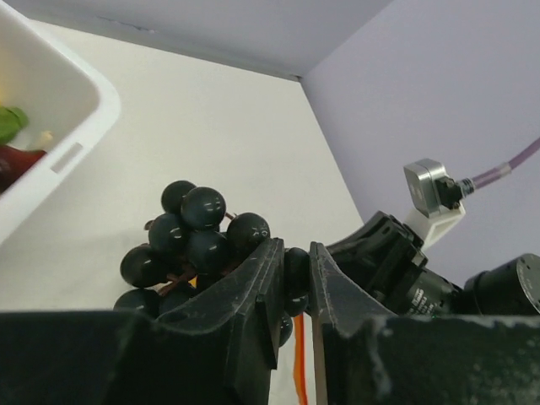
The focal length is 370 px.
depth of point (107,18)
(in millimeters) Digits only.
643
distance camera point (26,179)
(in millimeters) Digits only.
310
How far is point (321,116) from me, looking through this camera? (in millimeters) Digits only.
1004
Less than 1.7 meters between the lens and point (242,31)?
yes
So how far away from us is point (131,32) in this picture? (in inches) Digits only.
26
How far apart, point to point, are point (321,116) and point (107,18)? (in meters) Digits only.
0.55
